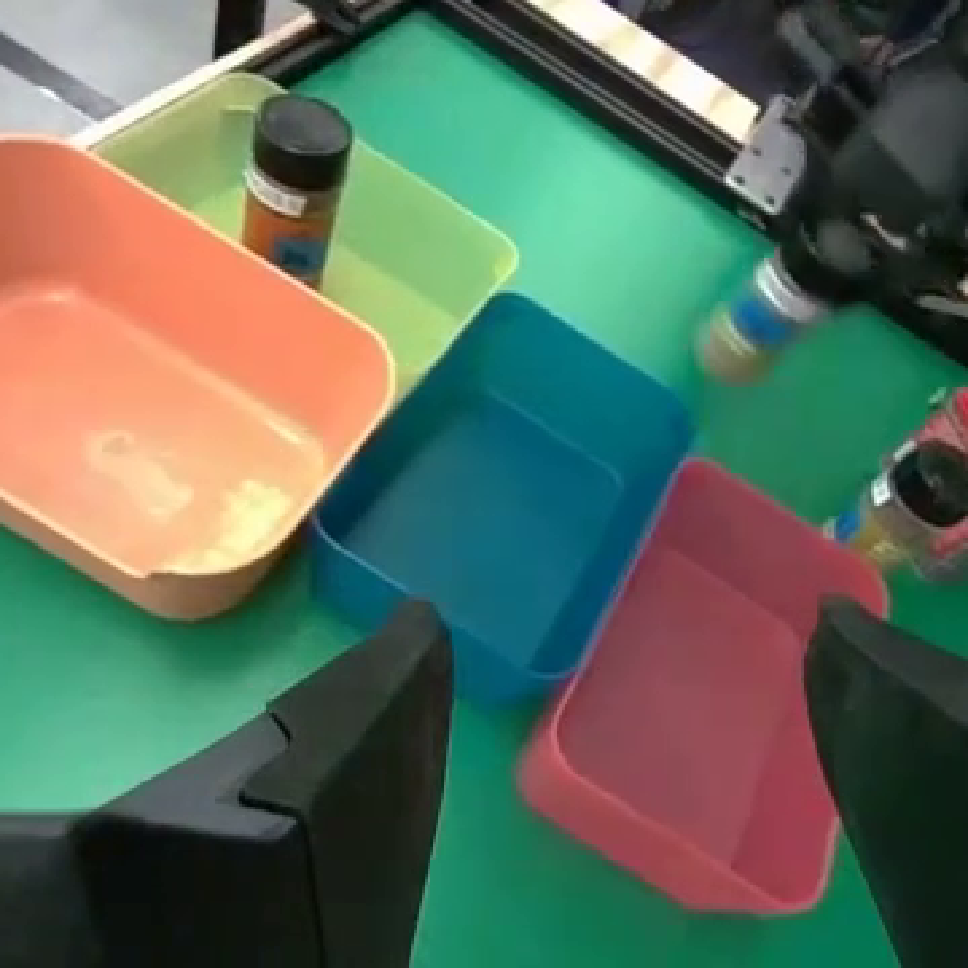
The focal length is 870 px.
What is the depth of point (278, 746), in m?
0.068
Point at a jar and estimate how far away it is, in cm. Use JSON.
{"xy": [302, 138], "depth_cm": 39.9}
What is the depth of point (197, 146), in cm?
47.1
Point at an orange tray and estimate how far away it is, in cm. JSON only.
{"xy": [92, 367], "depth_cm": 41.3}
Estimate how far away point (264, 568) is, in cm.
35.5
